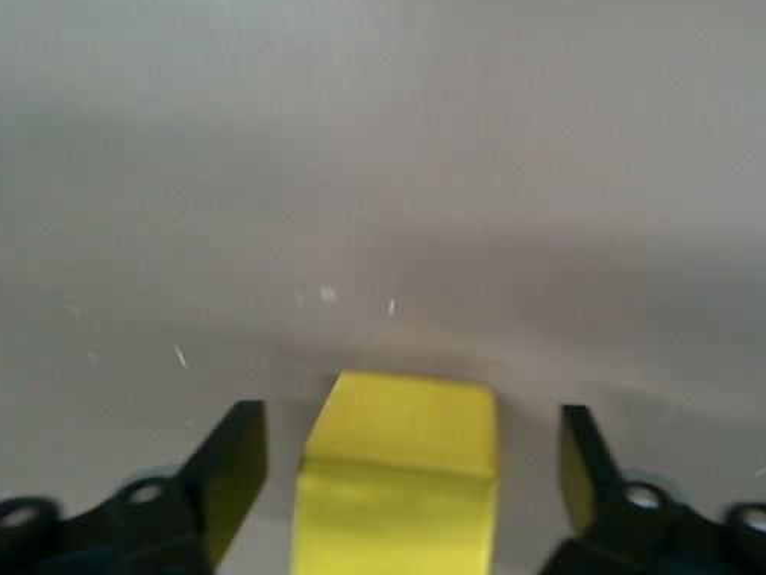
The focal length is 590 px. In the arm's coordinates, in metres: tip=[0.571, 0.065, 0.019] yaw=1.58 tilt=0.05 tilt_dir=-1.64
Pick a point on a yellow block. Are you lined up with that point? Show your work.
Yellow block: pixel (399, 469)
Where the gripper would land: (417, 426)
Error right in the image ~ -0.002 m
Error up in the image ~ 0.002 m
Image right, in the arm's axes = (cos(yaw), sin(yaw)) = (cos(1.58), sin(1.58)) = (-0.009, 1.000)
Image up, in the arm's axes = (-sin(yaw), cos(yaw)) = (-1.000, -0.009)
Move = error right * image right + error up * image up = -0.002 * (-0.009, 1.000) + 0.002 * (-1.000, -0.009) = (-0.002, -0.002) m
Target = tip + move = (0.571, 0.065) + (-0.002, -0.002) = (0.569, 0.063) m
Distance to move = sqrt((-0.002)**2 + (-0.002)**2) = 0.003 m
Lined up (within 0.02 m)? 0.003 < 0.02, so yes
